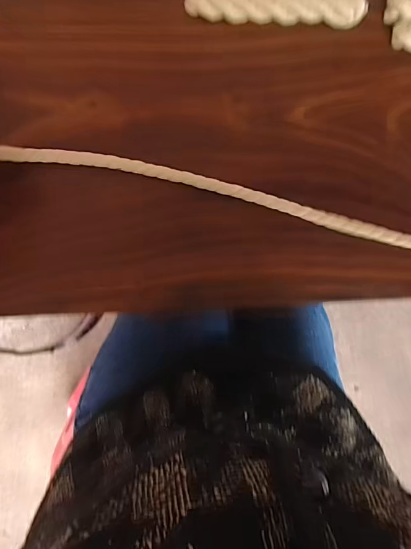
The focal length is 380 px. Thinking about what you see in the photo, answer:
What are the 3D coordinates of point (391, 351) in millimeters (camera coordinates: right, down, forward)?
(580, 237, 1225)

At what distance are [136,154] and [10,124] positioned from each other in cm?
11.0

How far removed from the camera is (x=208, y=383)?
0.42 m

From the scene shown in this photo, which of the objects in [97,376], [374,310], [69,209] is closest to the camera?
[69,209]

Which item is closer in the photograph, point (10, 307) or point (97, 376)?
point (10, 307)

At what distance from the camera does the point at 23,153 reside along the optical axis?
12.60 inches

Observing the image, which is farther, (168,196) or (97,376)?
(97,376)

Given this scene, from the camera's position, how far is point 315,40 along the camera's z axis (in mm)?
352

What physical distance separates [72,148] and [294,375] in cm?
31.0

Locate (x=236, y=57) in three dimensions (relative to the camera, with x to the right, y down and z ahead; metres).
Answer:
(0.028, -0.201, 0.346)

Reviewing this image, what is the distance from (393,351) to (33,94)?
1229mm

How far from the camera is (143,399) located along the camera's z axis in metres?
0.44

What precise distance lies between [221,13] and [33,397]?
108.8cm

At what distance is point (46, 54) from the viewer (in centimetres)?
33.3

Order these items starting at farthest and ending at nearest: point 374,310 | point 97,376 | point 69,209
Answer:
point 374,310 > point 97,376 > point 69,209

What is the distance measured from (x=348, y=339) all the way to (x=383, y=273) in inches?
36.39

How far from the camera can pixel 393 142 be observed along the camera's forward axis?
0.36 meters

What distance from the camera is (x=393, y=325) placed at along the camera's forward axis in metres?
1.23

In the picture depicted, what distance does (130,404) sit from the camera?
1.456 ft

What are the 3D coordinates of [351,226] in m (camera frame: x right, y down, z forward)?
(0.130, -0.043, 0.342)

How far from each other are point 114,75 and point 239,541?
0.35 meters

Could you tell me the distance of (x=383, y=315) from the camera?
1.23 meters

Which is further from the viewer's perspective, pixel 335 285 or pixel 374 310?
pixel 374 310
